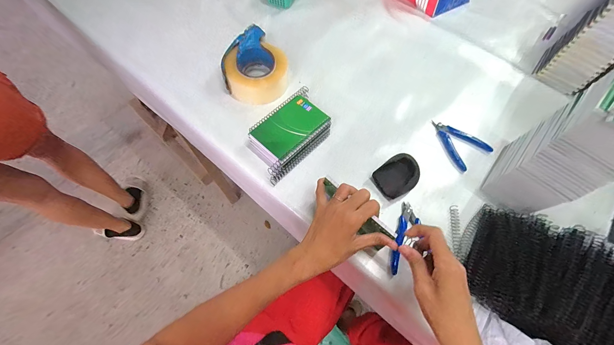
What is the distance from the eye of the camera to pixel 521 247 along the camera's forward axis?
396 millimetres

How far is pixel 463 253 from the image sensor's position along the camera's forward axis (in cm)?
42.1

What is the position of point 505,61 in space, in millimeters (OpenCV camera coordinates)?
(473, -264, 630)

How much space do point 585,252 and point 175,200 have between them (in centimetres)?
130.7

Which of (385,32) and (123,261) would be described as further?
(123,261)

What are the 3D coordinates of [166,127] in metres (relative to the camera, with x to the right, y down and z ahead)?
(-0.592, -0.191, 1.114)

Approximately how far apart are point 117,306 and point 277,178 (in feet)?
3.281

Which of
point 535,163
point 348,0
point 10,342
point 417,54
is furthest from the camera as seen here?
point 10,342

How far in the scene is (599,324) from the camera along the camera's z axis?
33.1 cm

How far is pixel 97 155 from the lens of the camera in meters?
1.260

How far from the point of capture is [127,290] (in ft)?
3.424

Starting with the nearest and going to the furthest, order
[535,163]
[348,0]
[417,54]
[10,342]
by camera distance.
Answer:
[535,163], [417,54], [348,0], [10,342]

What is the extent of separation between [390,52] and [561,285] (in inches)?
21.02

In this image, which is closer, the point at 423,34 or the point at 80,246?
the point at 423,34

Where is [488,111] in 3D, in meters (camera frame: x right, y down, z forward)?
(0.390, -0.132, 0.569)

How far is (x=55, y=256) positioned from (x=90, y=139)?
534 millimetres

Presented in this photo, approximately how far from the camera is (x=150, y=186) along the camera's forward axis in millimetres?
1197

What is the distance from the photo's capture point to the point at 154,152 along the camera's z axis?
1268 millimetres

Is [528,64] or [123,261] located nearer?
[528,64]

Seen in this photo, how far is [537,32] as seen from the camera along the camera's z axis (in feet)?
2.246

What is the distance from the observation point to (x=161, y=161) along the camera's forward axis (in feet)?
4.087

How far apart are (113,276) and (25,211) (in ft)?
1.506

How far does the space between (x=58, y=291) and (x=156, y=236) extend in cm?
36.3
